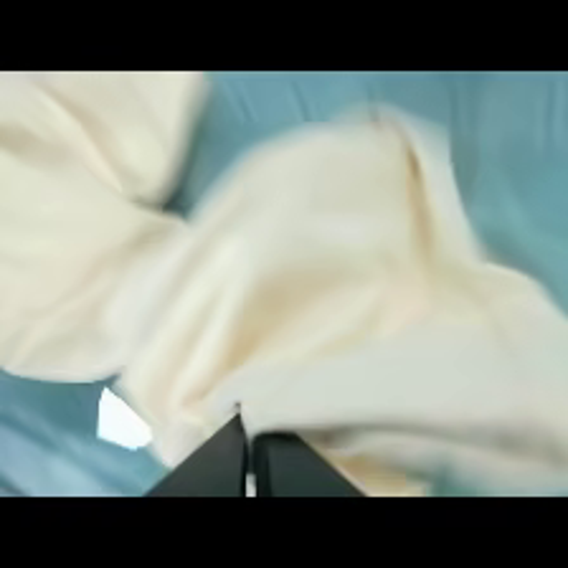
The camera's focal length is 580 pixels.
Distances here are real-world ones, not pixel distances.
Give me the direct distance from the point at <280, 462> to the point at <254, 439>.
Roughly 0.022 m in a straight line.
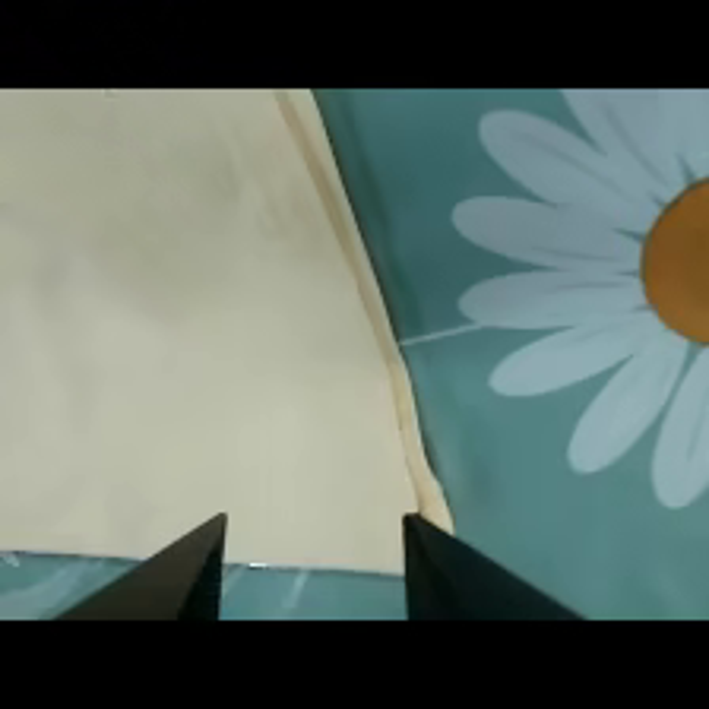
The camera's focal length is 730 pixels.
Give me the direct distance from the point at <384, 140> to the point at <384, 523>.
Roughly 0.121 m in a straight line.
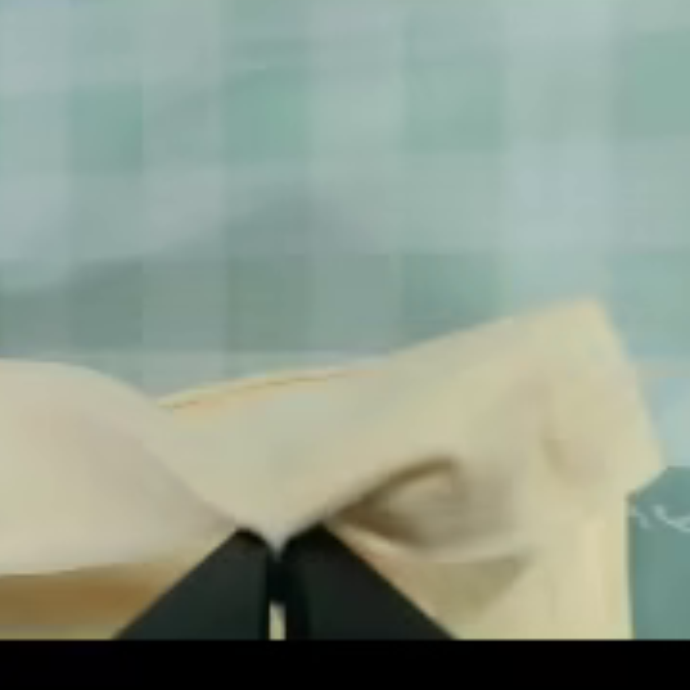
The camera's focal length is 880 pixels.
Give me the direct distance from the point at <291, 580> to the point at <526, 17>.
Roughly 0.269 m in a straight line.
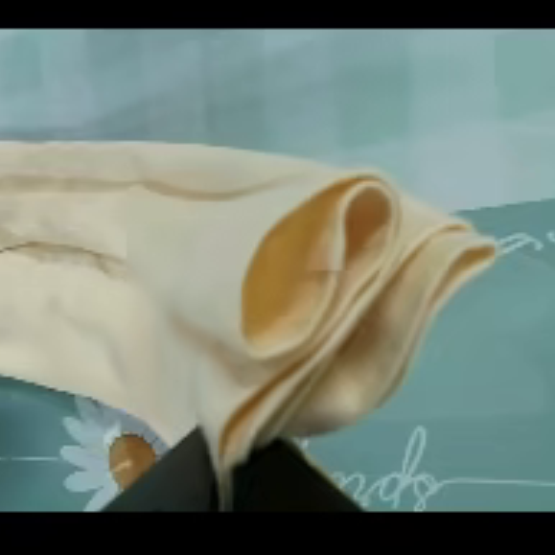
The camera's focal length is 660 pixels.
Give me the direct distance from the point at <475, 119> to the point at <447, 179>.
Roughly 0.031 m in a straight line.
